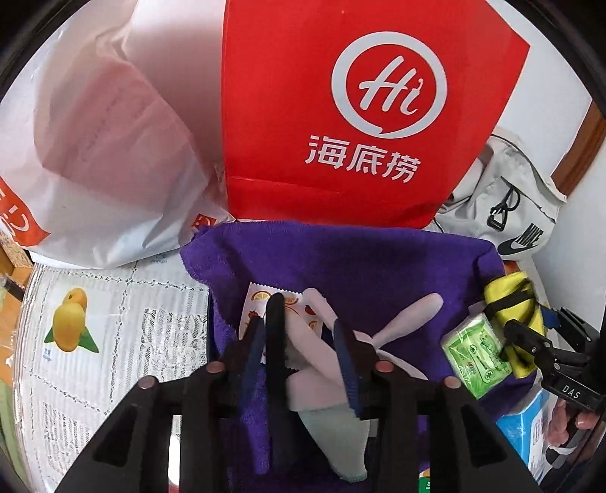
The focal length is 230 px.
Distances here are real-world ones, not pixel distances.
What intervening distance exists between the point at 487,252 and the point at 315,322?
24.6 centimetres

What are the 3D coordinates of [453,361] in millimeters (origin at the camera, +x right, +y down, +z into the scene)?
(140, 89, 163)

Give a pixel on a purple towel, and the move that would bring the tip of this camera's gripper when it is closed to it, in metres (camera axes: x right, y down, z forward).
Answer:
[364,266], offset (0.060, -0.032, 0.079)

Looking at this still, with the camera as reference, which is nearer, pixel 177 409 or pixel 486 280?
pixel 177 409

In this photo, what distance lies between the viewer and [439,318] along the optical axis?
0.667ft

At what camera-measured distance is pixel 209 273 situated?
0.477ft

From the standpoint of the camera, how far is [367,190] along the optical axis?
0.193m

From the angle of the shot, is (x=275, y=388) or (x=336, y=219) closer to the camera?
(x=275, y=388)

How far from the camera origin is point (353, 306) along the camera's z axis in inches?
7.66

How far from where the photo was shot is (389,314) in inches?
7.74

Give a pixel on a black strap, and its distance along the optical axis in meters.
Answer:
[275, 334], 0.150 meters

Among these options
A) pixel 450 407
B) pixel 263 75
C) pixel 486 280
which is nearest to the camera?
pixel 450 407

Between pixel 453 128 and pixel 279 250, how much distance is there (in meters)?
0.178

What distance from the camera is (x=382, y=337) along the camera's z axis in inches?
6.06

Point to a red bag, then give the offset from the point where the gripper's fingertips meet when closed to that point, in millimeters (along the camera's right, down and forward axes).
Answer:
[364,110], offset (45, -139, 0)

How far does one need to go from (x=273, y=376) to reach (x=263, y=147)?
16.1 cm

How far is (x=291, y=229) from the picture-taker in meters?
0.184

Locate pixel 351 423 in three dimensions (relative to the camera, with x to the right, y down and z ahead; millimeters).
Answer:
(31, 93, 110)

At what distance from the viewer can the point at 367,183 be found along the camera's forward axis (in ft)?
0.614

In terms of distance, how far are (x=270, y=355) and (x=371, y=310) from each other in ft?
0.329
